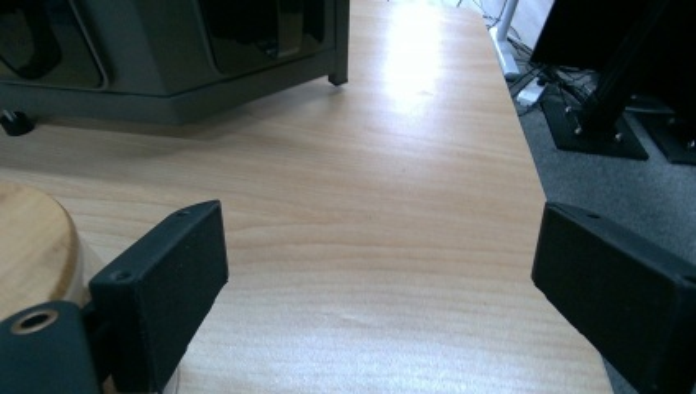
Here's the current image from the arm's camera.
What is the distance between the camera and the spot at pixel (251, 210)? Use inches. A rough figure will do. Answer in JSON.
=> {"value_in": 8}
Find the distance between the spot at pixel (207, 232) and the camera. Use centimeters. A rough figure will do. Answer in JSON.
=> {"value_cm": 9}
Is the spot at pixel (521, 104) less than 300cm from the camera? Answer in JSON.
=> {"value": true}
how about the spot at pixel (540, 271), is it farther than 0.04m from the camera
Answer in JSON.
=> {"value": true}
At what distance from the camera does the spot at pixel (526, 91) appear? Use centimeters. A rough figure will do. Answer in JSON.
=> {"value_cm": 146}
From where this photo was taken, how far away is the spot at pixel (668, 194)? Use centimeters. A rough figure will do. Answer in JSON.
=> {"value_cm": 114}
